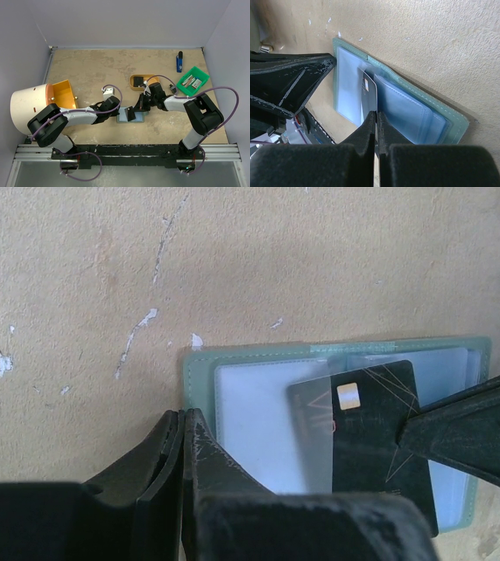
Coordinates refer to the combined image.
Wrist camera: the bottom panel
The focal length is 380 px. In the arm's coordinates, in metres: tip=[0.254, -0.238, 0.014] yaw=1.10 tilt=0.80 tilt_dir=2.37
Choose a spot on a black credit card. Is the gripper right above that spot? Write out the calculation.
Black credit card: at (370, 440)
Spot straight below the gripper: (181, 415)
Gap right in the image ≈ 0.081 m
Gap up in the image ≈ -0.012 m
Image right, in the arm's axes = (cos(yaw), sin(yaw)) = (cos(1.10), sin(1.10)) = (0.454, 0.891)
Image up, in the arm's axes = (-sin(yaw), cos(yaw)) = (-0.891, 0.454)
Move = gap right × image right + gap up × image up = 0.081 × (0.454, 0.891) + (-0.012) × (-0.891, 0.454) = (0.047, 0.067) m
Goal = tip + move = (0.254, -0.238) + (0.047, 0.067) = (0.301, -0.171) m
Length of the move = √(0.047² + 0.067²) = 0.082 m
Lined up (within 0.02 m)? 0.082 ≥ 0.02, so no
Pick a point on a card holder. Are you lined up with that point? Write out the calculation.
Card holder: at (248, 354)
Spot straight below the gripper: (181, 415)
Gap right in the image ≈ 0.029 m
Gap up in the image ≈ 0.025 m
Image right, in the arm's axes = (cos(yaw), sin(yaw)) = (cos(1.10), sin(1.10)) = (0.454, 0.891)
Image up, in the arm's axes = (-sin(yaw), cos(yaw)) = (-0.891, 0.454)
Move = gap right × image right + gap up × image up = 0.029 × (0.454, 0.891) + 0.025 × (-0.891, 0.454) = (-0.009, 0.037) m
Goal = tip + move = (0.254, -0.238) + (-0.009, 0.037) = (0.245, -0.201) m
Length of the move = √((-0.009)² + 0.037²) = 0.038 m
Lined up (within 0.02 m)? 0.038 ≥ 0.02, so no
